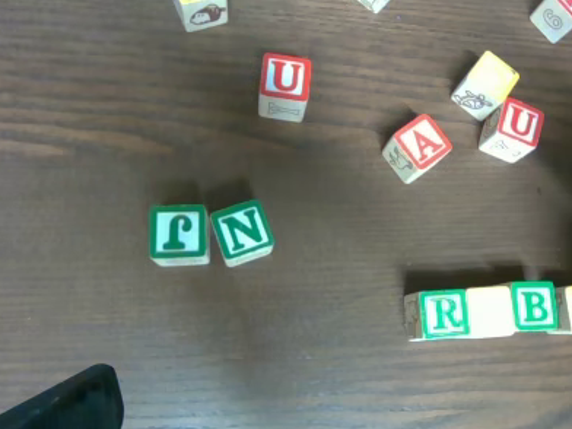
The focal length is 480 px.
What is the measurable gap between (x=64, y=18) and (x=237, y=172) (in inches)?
5.96

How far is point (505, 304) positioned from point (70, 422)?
0.256m

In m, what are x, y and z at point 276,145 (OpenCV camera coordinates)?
(-0.005, -0.046, 0.320)

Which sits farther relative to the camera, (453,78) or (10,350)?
(453,78)

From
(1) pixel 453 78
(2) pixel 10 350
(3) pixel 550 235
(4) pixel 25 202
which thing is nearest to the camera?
(2) pixel 10 350

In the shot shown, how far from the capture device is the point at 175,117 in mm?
319

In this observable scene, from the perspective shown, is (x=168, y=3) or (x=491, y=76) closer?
(x=491, y=76)

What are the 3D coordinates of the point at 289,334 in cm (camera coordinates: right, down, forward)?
(0.3, 7.4, 29.1)

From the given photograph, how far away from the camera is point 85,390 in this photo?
0.090 m

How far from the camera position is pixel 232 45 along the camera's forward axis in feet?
1.098

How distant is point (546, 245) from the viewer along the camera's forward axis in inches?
12.51

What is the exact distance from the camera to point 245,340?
0.289 m

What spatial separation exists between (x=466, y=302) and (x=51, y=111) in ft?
0.920

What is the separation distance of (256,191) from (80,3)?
0.562 ft

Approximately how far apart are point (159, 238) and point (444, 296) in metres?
0.166

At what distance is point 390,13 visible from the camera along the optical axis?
1.155 feet

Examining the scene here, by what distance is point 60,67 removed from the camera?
12.65 inches

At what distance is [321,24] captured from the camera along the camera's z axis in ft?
1.131

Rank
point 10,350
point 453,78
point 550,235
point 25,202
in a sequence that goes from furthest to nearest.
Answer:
1. point 453,78
2. point 550,235
3. point 25,202
4. point 10,350

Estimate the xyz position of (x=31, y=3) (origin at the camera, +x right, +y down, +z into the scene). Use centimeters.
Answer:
(-16.3, -13.6, 33.0)

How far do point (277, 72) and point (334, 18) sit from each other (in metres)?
0.084

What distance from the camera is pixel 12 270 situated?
11.39 inches

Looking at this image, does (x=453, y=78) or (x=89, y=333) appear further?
(x=453, y=78)
